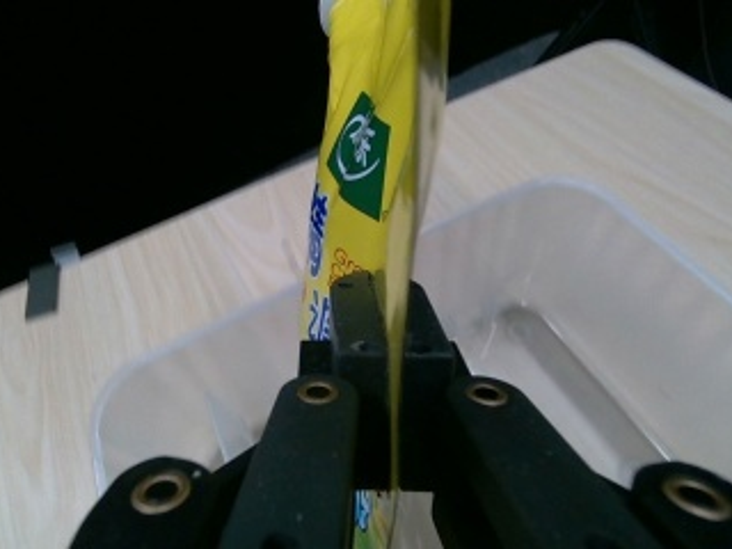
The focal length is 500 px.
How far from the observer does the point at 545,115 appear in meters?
0.402

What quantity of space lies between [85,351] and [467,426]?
0.305 m

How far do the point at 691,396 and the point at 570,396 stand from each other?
57mm

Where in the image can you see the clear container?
(637,264)

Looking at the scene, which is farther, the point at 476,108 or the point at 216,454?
the point at 476,108

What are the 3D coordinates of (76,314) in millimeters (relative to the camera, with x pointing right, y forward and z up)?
(-196, 319, -27)

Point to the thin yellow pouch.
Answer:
(376, 147)

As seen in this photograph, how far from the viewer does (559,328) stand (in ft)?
0.945

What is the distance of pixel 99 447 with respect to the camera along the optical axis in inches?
6.95

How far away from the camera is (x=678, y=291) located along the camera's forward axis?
0.697 feet

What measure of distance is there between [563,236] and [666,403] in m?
0.089

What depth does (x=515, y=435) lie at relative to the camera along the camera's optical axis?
6.4cm

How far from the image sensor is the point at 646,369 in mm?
245

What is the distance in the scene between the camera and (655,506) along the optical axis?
56mm

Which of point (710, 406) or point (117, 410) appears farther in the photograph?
point (710, 406)

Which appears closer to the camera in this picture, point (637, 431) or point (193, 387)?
point (193, 387)

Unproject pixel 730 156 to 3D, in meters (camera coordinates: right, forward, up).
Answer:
(0.249, 0.363, 0.081)

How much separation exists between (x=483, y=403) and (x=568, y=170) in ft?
1.096

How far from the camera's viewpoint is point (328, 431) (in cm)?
6.3
